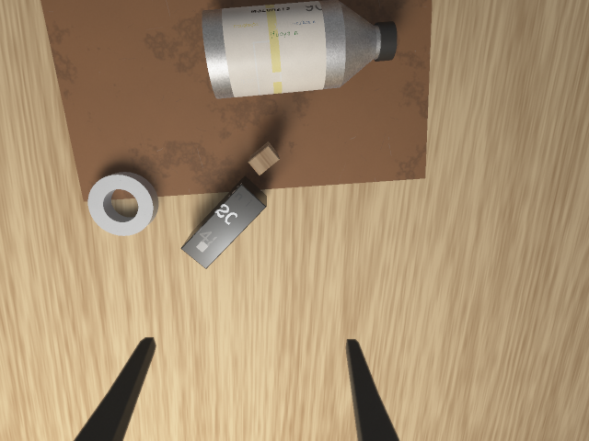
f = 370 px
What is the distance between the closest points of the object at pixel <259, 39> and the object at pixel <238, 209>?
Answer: About 7.2 cm.
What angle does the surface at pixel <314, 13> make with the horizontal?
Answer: About 36 degrees.
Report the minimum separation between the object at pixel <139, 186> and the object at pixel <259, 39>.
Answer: About 10.7 cm.
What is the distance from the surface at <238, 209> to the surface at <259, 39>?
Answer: About 13.6 cm.
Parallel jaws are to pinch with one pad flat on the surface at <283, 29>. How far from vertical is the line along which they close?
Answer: About 15 degrees.
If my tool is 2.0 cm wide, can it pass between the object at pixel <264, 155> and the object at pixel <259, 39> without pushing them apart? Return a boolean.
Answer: True
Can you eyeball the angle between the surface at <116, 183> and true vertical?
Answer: About 90 degrees.
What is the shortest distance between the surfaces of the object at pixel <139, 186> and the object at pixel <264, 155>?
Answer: About 10.0 cm.
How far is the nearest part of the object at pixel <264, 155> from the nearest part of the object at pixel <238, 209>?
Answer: About 1.6 cm.
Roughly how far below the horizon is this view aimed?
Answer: About 74 degrees.
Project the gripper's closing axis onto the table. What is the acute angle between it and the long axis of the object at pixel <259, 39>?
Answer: About 6 degrees.
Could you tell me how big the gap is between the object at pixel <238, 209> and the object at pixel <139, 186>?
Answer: About 3.8 cm.
